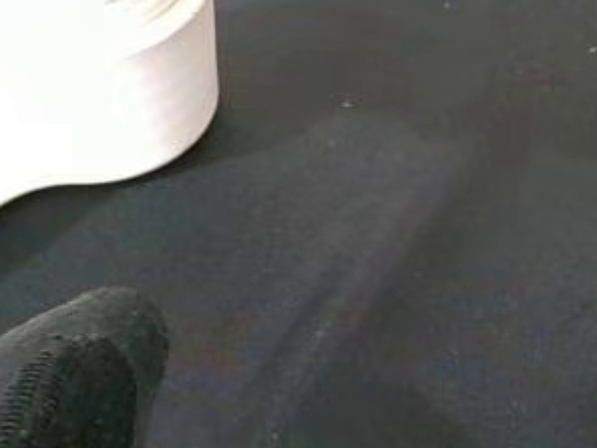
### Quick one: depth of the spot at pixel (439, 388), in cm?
16.3

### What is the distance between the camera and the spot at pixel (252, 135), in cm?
20.7

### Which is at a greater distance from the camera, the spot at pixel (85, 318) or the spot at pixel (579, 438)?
spot at pixel (579, 438)

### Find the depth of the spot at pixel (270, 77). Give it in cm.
22.1

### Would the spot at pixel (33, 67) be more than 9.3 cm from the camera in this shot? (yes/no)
Yes.

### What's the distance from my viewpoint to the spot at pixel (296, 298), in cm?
17.6

